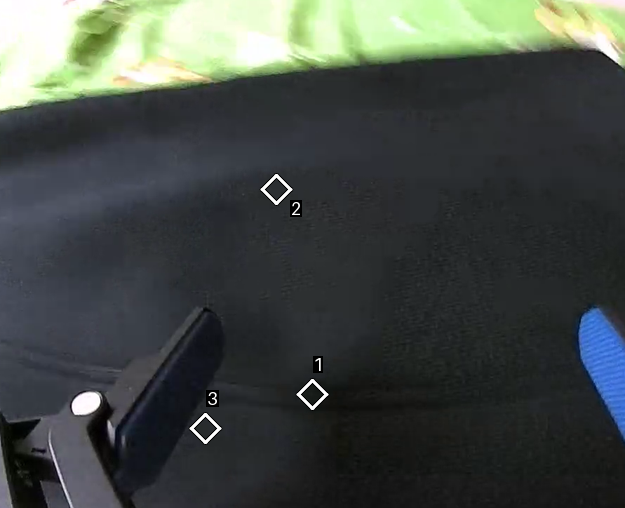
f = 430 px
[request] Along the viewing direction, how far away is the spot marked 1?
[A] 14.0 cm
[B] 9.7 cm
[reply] A
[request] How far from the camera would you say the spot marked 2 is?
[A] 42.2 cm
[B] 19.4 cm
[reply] B
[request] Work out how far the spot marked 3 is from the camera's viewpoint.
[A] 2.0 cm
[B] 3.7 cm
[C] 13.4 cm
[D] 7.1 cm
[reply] C
